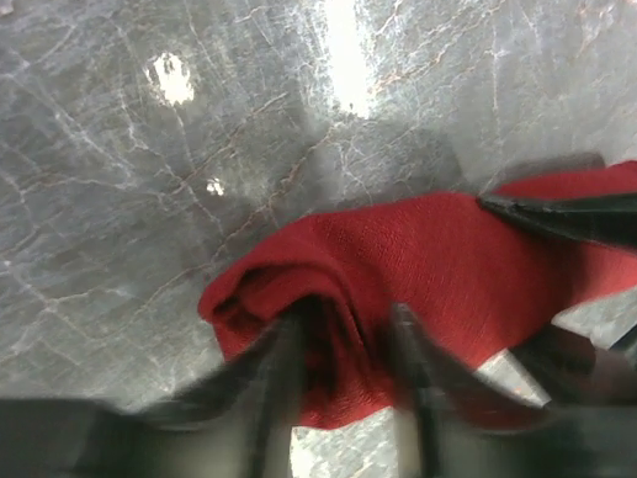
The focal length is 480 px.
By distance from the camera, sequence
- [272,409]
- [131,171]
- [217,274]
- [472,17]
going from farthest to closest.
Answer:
[472,17], [217,274], [131,171], [272,409]

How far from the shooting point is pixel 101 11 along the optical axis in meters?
0.113

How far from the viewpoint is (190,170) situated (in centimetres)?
13.6

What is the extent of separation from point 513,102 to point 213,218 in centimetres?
13.7

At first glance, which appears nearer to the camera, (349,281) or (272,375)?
(272,375)

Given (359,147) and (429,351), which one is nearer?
(429,351)

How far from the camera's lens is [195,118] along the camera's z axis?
5.20 inches

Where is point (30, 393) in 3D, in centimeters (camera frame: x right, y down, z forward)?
(-7.7, 4.1, 13.2)

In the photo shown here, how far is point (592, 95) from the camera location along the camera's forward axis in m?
0.233

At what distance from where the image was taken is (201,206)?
5.55 inches

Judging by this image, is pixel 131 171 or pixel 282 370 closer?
pixel 282 370

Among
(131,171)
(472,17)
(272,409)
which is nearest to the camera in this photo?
(272,409)

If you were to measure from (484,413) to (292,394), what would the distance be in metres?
0.049

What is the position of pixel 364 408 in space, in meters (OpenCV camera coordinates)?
(0.014, 0.052, 0.146)

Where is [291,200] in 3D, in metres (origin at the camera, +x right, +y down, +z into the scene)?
(-0.009, -0.012, 0.157)

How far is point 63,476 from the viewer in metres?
0.032

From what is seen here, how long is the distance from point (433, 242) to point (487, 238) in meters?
0.028

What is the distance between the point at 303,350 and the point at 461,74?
0.391ft

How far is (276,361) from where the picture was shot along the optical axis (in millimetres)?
97

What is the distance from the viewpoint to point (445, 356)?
9.6 centimetres

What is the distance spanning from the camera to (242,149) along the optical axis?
0.466ft
